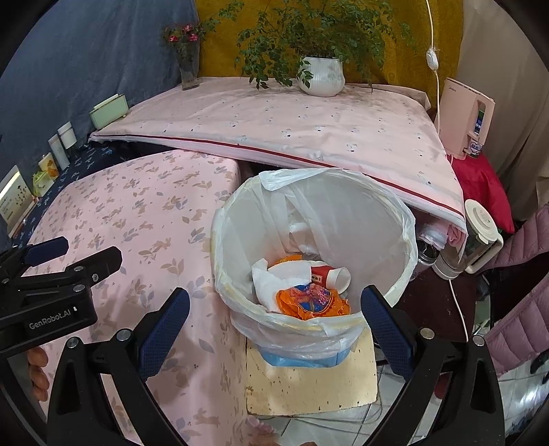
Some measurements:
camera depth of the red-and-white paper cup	361 mm
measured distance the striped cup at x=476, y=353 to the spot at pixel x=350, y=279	not visible
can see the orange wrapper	true
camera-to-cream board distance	340 mm
